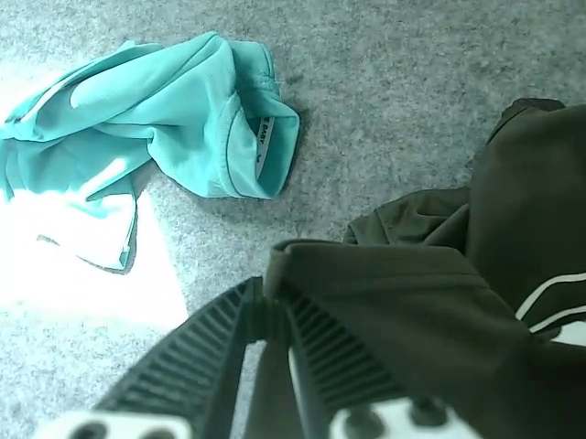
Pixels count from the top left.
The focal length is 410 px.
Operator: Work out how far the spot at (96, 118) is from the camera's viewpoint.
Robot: 25.7 cm
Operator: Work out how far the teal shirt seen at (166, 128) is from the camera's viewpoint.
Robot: 26.1 cm
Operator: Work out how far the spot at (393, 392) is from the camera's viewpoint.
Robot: 8.5 cm
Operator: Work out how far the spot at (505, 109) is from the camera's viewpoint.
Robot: 25.1 cm
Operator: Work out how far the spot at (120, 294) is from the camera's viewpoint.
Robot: 27.5 cm
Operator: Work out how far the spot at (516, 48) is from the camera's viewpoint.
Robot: 25.8 cm
